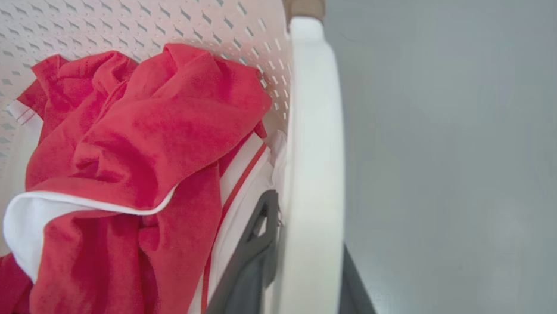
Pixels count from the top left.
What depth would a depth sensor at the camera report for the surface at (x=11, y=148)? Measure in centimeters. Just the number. 22.1
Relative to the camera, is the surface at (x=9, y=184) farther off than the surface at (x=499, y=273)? yes
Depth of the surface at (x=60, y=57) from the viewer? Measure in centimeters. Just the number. 19.5
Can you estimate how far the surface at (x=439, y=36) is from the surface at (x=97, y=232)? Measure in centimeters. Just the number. 24.1
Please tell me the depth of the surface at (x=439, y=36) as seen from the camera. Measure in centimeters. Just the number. 19.9
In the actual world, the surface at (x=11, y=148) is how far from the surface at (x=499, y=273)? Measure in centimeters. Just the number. 35.9
